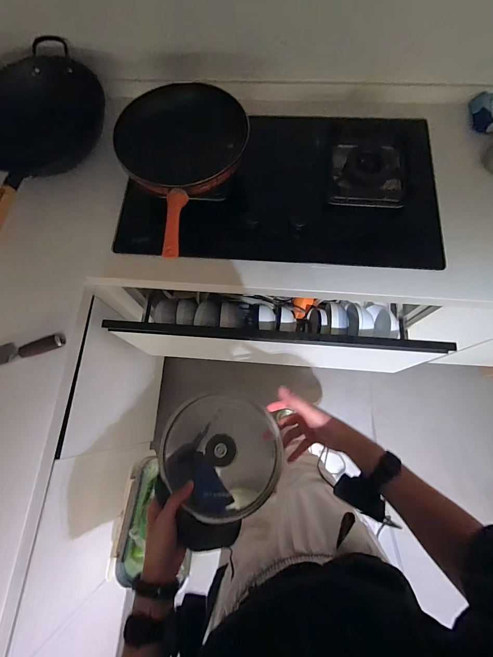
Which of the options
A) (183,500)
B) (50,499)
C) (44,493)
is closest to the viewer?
(183,500)

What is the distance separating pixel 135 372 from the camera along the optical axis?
3.916 feet

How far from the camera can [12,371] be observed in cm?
66.3

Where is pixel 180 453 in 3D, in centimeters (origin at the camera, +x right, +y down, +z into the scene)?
(-10.9, 20.5, 49.5)

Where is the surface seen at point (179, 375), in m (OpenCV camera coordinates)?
(-0.310, 0.216, 1.401)

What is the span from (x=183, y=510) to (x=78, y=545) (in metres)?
0.585

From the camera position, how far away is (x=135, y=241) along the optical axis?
0.737 m

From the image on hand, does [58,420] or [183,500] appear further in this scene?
[58,420]

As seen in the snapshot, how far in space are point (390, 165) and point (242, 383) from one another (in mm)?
1013

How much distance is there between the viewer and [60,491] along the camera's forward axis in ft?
2.492

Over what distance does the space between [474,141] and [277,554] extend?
1109 millimetres

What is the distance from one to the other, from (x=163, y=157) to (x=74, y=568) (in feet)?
3.530

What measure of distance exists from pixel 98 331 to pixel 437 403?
75.24 inches

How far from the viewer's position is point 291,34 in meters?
0.855

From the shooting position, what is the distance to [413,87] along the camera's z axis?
2.875 ft

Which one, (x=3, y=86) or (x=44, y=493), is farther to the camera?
(x=3, y=86)

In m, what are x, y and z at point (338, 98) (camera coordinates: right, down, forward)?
(0.281, -0.705, 0.925)

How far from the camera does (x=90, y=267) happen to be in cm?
71.0

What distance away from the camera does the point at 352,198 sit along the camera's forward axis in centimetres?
74.4

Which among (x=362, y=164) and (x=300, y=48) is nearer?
(x=362, y=164)

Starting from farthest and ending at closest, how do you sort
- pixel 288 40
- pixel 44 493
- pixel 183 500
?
pixel 288 40 > pixel 44 493 > pixel 183 500

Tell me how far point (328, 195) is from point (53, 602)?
1.194 meters

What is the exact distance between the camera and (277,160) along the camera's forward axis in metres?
0.716
